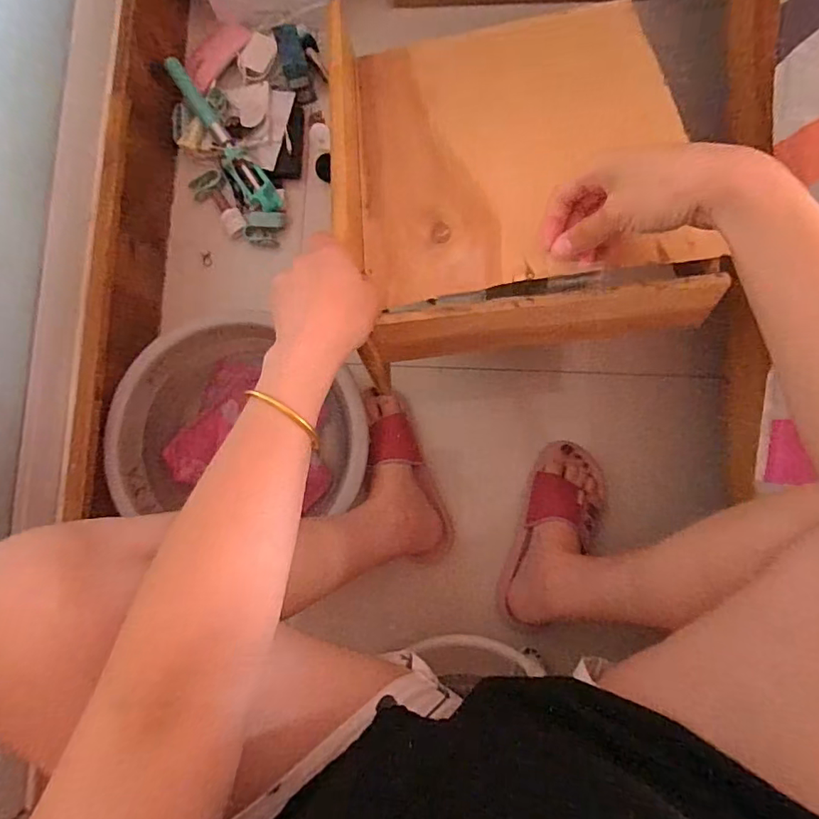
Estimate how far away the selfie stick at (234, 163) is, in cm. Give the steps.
Opposite edges: (177, 58), (262, 245)
Actual span: about 29.6 cm
Span in the image = sqrt((262 - 177)^2 + (245 - 58)^2) = 205 px
Focal length: about 520 px
Depth = focal length * actual span / span in the image = 520 * 29.6 / 205 = 75.1 cm
